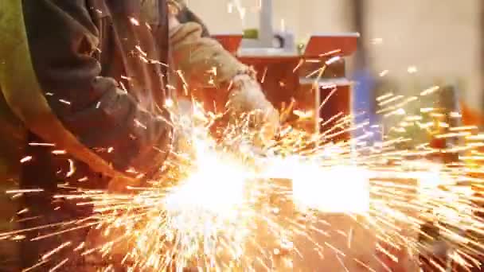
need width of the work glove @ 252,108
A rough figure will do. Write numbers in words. twelve centimetres
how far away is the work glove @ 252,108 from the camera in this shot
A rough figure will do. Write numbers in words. two hundred fifty-one centimetres
